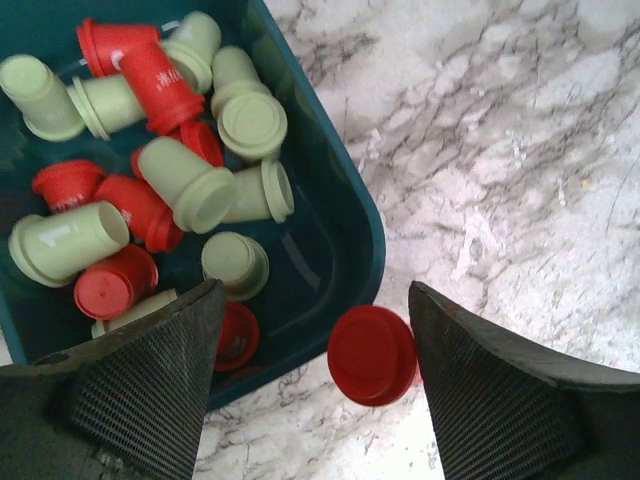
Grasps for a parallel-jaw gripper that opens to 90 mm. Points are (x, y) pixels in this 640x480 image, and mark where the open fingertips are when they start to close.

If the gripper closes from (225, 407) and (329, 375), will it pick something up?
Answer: No

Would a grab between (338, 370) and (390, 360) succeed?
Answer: No

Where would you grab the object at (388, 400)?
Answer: [[326, 413], [397, 289]]

